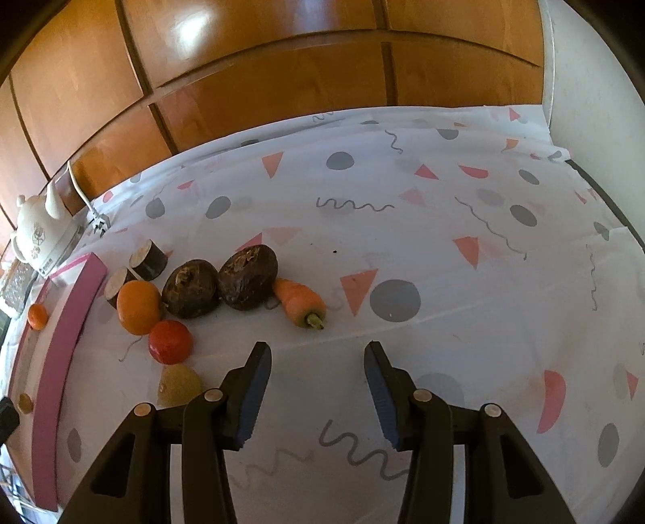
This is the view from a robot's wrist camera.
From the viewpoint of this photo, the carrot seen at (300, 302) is 0.130 meters away.
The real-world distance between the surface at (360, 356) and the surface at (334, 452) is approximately 0.051 meters.
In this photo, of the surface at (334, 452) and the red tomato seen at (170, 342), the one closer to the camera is the surface at (334, 452).
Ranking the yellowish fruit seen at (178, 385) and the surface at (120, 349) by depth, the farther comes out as the surface at (120, 349).
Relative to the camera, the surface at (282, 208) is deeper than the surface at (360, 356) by 0.095 meters.
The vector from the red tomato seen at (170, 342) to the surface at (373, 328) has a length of 0.117 meters.
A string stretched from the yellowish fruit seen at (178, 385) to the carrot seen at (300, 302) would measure 0.080 meters.
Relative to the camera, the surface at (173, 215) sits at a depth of 0.252 meters.
